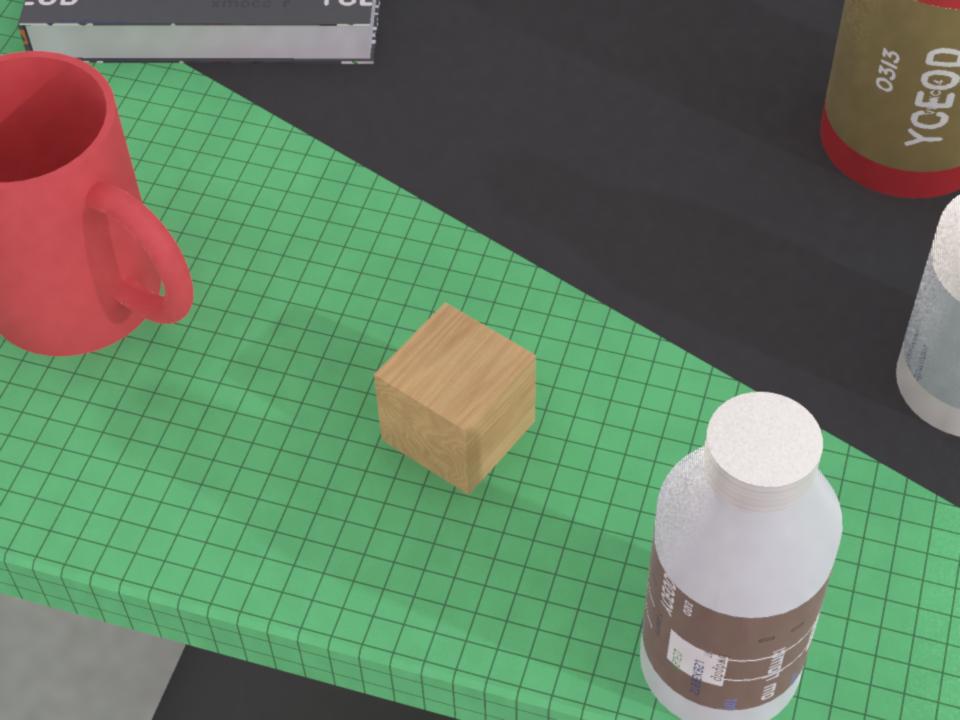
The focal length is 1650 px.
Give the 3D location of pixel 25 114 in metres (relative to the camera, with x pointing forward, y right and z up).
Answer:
(0.597, -0.164, 0.089)

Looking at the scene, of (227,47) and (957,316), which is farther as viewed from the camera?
(227,47)

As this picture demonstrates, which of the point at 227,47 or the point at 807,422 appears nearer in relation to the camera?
the point at 807,422

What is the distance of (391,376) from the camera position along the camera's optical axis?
0.55 m

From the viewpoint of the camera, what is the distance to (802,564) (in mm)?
445

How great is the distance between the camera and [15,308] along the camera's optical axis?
59.0 cm

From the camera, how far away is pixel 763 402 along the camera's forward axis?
43.9 cm

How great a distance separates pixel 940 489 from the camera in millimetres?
566

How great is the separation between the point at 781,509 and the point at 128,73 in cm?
38.7

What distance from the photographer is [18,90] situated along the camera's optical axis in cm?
58.7

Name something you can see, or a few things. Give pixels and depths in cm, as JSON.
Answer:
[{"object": "block", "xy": [456, 397], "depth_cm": 54.6}]

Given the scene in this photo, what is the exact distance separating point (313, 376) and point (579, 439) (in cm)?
10.0

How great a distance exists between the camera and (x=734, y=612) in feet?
1.49

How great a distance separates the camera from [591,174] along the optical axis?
2.162 feet

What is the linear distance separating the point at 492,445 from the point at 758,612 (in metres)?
0.14

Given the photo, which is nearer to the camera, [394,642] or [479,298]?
[394,642]

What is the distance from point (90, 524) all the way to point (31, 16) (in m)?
0.24

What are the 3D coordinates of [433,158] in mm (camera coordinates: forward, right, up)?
(666, -19, 81)
